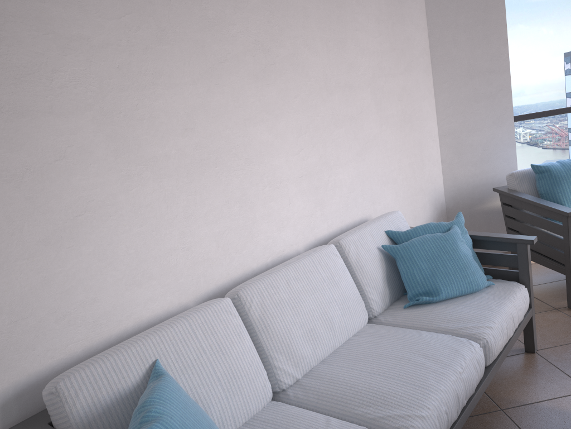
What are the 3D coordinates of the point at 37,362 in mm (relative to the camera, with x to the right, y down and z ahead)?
(-703, 418, 1403)

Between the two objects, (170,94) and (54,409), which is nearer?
(54,409)

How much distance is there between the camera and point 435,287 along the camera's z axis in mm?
2257

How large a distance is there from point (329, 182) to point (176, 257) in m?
1.03

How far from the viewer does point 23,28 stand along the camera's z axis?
1.38 meters

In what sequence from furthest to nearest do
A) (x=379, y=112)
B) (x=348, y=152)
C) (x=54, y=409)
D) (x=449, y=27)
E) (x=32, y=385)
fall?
(x=449, y=27)
(x=379, y=112)
(x=348, y=152)
(x=32, y=385)
(x=54, y=409)

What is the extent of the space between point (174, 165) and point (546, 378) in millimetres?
1910

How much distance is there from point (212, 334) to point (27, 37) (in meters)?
1.03

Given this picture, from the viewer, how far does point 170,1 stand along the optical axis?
5.82 ft

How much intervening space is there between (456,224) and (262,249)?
1034mm

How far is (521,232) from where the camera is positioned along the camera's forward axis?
130 inches

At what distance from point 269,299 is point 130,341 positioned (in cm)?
55

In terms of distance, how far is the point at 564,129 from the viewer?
4086 mm

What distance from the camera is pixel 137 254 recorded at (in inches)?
65.2

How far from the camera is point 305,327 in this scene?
1.89m

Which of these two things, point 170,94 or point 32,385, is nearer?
point 32,385

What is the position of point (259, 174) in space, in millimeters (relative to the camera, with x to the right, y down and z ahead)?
(-114, -171, 2125)

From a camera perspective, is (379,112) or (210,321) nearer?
(210,321)

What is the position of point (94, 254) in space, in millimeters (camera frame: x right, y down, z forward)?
(-594, 126, 1538)

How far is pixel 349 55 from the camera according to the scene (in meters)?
2.69

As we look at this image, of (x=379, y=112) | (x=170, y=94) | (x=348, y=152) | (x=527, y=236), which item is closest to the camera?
(x=170, y=94)

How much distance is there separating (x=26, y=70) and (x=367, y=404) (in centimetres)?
143

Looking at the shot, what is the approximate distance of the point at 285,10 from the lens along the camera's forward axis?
227cm
